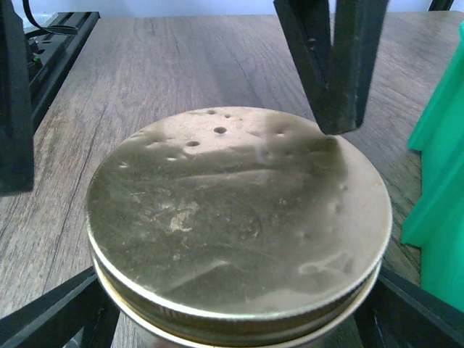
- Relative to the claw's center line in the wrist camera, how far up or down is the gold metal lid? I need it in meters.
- Target offset 0.03 metres up.
